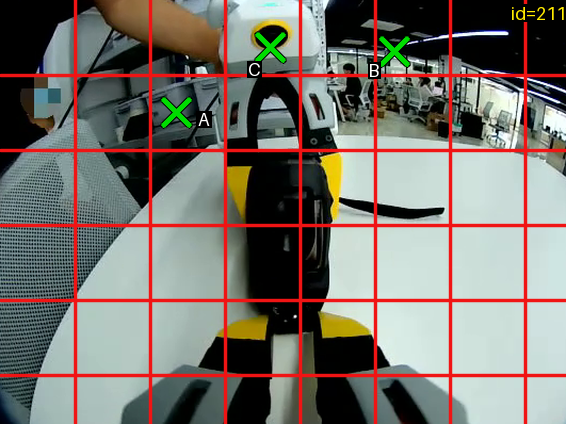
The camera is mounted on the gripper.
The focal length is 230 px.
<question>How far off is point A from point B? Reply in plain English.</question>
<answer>As the crow flies, point B to point A is 6.014 m.</answer>
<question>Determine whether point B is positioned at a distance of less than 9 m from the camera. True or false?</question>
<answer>True.</answer>
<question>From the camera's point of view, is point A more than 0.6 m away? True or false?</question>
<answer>True.</answer>
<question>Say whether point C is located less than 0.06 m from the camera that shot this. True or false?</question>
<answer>False.</answer>
